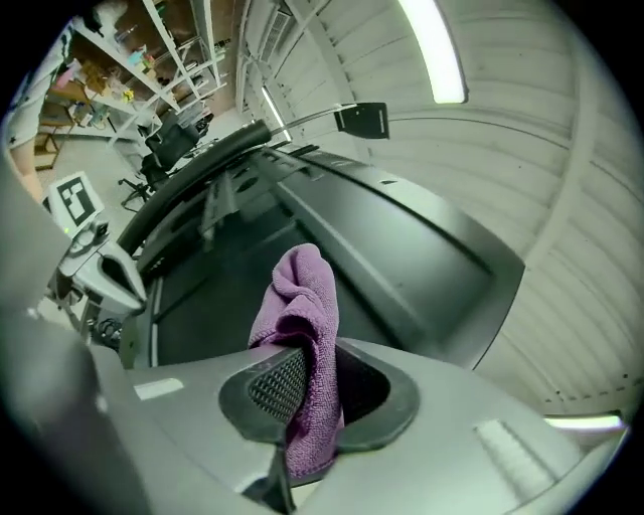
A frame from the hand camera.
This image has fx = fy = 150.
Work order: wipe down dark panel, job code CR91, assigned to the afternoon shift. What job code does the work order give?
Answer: CR91
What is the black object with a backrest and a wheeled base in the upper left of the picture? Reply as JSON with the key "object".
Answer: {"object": "office chair"}
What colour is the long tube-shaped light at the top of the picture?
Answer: The light is white.
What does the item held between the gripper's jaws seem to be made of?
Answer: Soft, fuzzy fabric, like microfibre
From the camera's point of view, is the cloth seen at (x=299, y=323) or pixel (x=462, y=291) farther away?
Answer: pixel (x=462, y=291)
